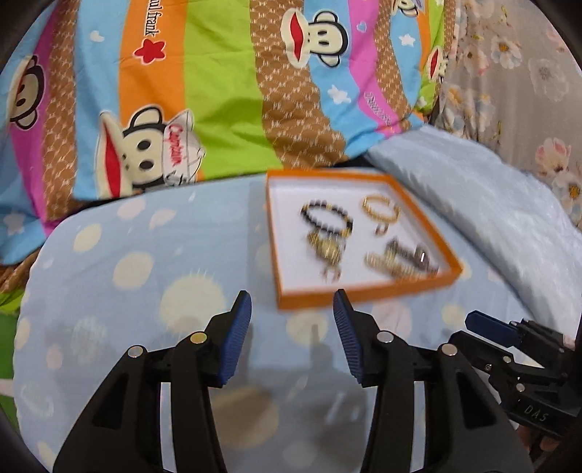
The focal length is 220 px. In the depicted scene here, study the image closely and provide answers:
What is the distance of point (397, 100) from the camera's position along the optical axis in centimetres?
54.6

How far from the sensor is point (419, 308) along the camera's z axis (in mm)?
191

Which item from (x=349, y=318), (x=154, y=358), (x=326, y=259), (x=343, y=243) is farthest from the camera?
(x=343, y=243)

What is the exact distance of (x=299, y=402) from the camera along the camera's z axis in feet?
0.414

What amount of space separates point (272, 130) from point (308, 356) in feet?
1.293

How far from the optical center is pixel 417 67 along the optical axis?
1.757 feet

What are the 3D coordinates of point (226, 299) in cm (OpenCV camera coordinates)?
(-5.6, 5.5, 18.4)

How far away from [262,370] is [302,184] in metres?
0.257

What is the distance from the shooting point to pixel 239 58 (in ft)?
1.108

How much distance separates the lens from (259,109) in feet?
1.255

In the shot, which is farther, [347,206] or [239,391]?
[347,206]

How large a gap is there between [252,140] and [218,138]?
2.65 inches

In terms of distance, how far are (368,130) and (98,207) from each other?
0.555 metres

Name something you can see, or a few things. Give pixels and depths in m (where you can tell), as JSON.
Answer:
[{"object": "pale blue blanket", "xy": [473, 204], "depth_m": 0.311}, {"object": "orange-rimmed tray", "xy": [367, 293], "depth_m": 0.179}, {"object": "bright striped cartoon-monkey quilt", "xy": [218, 91], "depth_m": 0.339}, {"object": "black-and-gold bead bracelet", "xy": [327, 218]}, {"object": "gold bangle", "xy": [380, 207]}]

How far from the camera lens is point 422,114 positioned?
0.753 metres

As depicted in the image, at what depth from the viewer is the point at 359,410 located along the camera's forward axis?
0.121 metres

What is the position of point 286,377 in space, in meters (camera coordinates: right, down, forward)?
(-0.003, 0.103, 0.140)

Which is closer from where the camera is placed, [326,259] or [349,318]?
[349,318]
